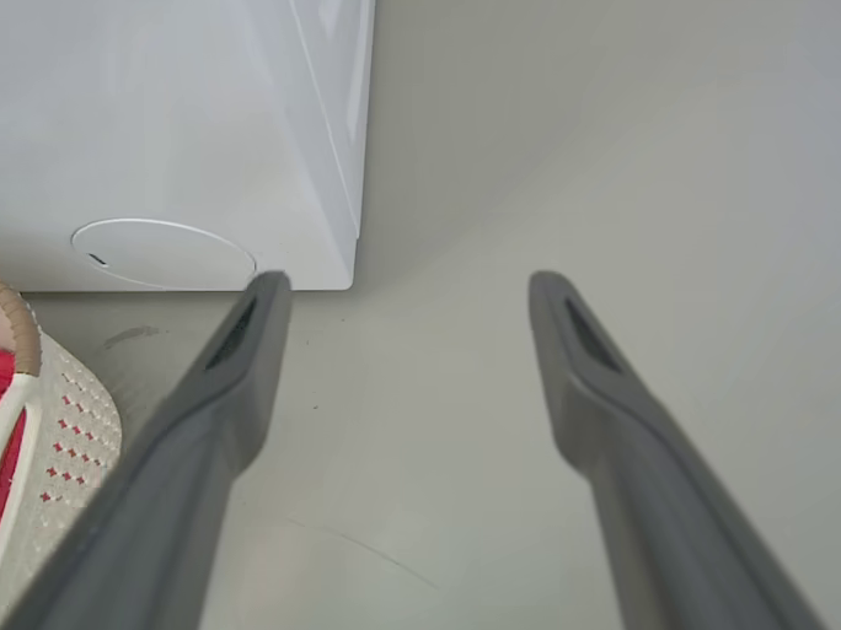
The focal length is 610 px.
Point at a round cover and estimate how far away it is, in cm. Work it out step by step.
Position in the image: (161, 253)
Opposite edges: (75, 254), (252, 254)
Apparent size = 252 - 75 = 177 px
True size ≈ 11.8 cm
Distance = focal length · true size / apparent size = 610 · 11.8 / 177 = 40.7 cm
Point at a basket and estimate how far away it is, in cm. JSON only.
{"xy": [22, 324], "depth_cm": 31.8}
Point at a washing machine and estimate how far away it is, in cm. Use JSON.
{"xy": [106, 65], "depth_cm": 24.4}
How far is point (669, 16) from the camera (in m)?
0.587
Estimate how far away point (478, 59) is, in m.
0.586
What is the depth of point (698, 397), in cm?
42.0
